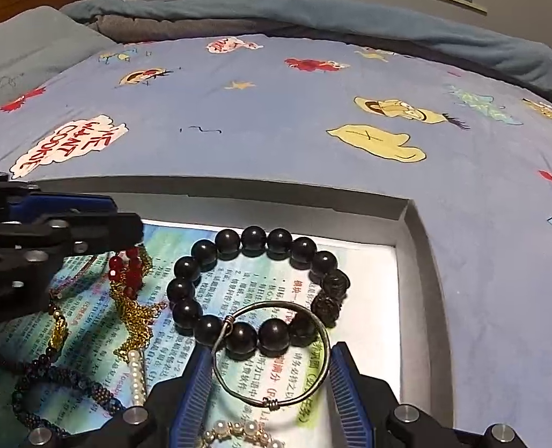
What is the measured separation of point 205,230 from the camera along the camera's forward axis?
0.665ft

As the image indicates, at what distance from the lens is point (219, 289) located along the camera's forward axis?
0.164 metres

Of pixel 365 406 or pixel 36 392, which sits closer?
pixel 365 406

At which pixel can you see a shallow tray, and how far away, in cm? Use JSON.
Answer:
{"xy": [425, 264], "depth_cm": 13.8}

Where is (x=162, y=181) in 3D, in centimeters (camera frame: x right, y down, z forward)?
(-7.1, -2.8, 20.1)

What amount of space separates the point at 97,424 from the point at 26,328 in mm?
82

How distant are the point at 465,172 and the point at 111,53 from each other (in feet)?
3.111

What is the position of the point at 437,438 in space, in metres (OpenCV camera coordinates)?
(0.038, 0.048, 0.058)

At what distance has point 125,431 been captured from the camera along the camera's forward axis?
0.061 metres

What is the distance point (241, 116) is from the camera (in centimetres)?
37.3

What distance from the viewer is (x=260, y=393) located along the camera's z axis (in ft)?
0.393

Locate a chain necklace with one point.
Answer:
[133,297]

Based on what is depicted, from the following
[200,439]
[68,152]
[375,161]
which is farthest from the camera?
[68,152]

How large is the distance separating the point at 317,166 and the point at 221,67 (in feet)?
1.434

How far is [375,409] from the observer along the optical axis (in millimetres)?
74

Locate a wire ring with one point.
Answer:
[272,356]

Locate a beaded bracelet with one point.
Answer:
[256,291]

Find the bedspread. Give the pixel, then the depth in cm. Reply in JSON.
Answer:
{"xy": [272, 136], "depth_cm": 32.2}

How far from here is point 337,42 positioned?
88.1cm

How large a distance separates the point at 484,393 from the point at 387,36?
40.01 inches

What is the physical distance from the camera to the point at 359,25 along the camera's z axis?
2.856 feet

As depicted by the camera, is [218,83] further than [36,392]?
Yes
